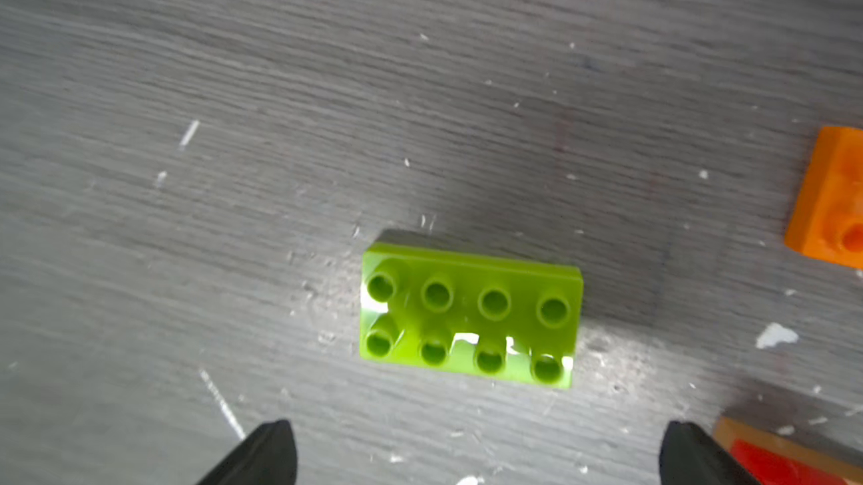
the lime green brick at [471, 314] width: 3 centimetres
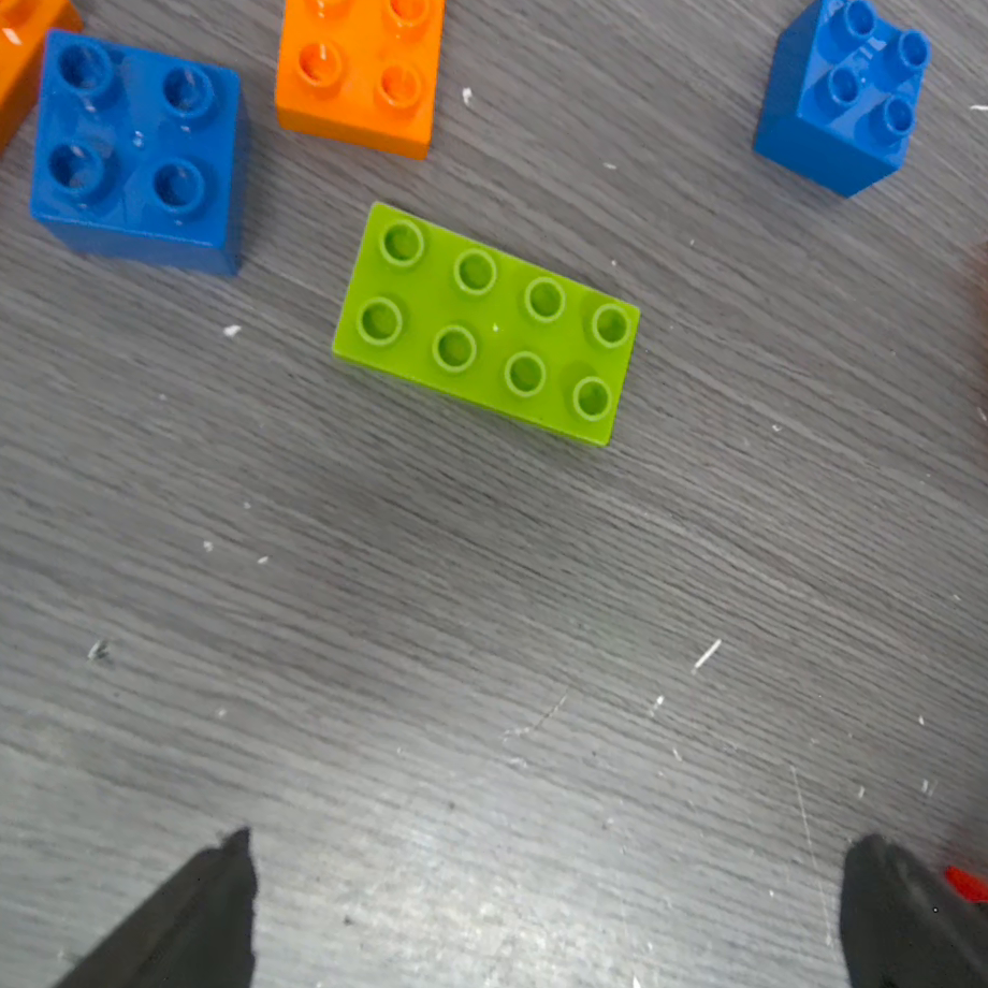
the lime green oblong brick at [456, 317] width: 3 centimetres
